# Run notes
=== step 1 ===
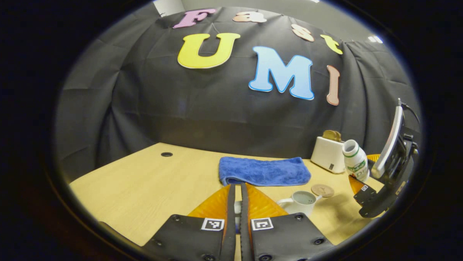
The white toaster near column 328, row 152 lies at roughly 19.5 inches from the camera.
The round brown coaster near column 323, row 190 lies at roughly 11.4 inches from the camera.
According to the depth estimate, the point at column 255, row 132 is 26.4 inches from the camera.
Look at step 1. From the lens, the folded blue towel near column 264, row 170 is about 16.8 inches away.
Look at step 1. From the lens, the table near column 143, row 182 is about 10.6 inches away.
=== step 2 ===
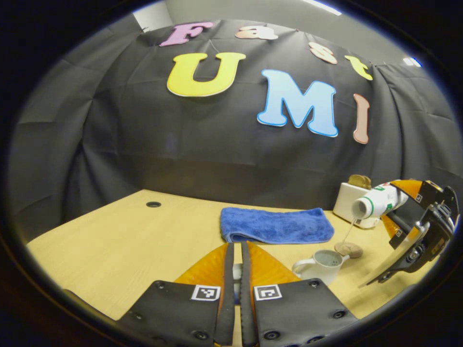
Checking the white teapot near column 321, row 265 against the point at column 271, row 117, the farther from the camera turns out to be the point at column 271, row 117.
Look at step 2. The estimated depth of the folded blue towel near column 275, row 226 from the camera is 16.5 inches.
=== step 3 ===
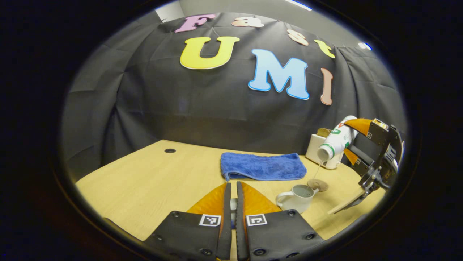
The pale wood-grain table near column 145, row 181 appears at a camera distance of 9.4 inches.
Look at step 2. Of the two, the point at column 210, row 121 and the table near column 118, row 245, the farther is the point at column 210, row 121.
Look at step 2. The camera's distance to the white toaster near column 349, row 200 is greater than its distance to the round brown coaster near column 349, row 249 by 10.0 inches.
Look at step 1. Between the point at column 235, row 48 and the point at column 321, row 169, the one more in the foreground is the point at column 321, row 169.
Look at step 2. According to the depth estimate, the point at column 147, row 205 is 20.7 inches from the camera.
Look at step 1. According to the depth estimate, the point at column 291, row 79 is 23.8 inches from the camera.
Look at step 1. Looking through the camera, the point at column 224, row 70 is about 24.0 inches away.
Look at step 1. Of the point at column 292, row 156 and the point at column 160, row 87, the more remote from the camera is the point at column 292, row 156.
